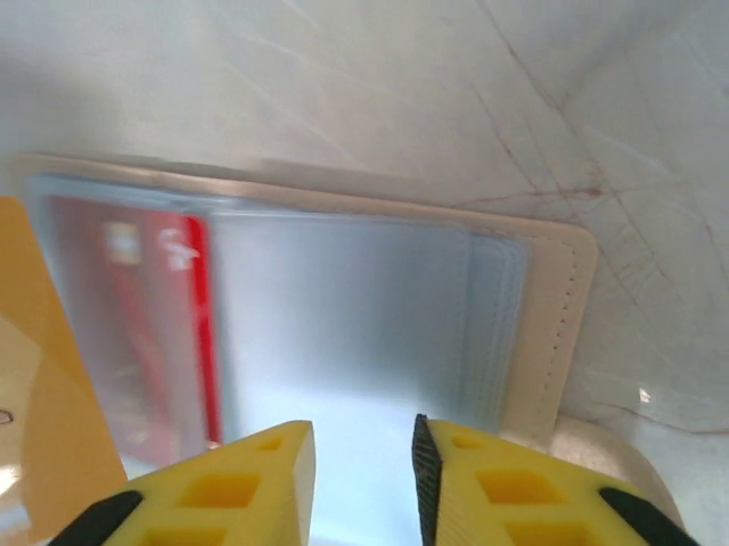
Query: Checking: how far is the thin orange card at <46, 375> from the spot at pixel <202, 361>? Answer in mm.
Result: 35 millimeters
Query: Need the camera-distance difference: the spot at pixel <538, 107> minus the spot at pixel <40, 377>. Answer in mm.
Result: -24 millimeters
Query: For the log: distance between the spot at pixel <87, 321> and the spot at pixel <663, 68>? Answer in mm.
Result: 152 millimeters
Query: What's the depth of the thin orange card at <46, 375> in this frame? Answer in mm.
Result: 103 millimeters
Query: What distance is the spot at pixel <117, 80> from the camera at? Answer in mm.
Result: 111 millimeters
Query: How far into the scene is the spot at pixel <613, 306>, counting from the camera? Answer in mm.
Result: 85 millimeters
